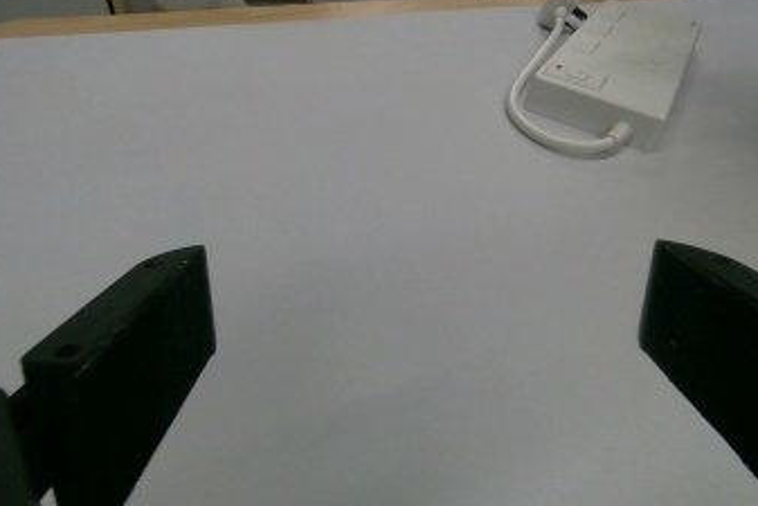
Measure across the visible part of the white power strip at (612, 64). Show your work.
Real size ≈ 8.3 cm
Opposite edges: (561, 46), (677, 88)
Apparent size = √((677 - 561)² + (88 - 46)²) = 123 px
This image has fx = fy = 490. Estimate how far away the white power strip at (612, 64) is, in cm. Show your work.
Distance = focal length × real size / apparent size = 490 × 8.3 / 123 = 33.1 cm
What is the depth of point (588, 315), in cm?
21.2
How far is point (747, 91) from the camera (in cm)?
38.6
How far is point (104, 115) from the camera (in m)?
0.297
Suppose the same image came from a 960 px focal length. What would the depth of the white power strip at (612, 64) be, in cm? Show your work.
Distance = focal length × real size / apparent size = 960 × 8.3 / 123 = 64.8 cm
